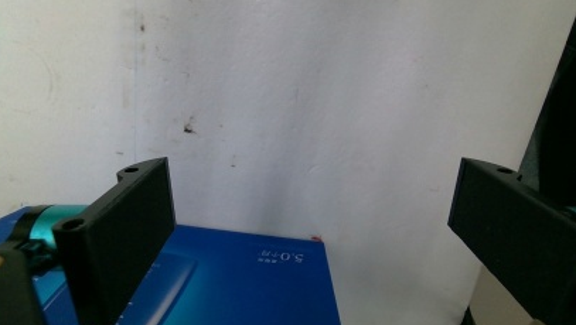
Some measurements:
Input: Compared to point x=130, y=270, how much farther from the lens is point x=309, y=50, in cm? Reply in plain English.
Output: It's 13.8 centimetres farther away.
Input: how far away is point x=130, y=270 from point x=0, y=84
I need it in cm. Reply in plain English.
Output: It's about 23.8 centimetres.
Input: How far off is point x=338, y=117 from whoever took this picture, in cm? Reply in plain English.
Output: About 22.9 centimetres.
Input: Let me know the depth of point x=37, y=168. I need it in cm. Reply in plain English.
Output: 24.0 centimetres from the camera.
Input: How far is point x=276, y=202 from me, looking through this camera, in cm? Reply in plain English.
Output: Maybe 24.8 centimetres.
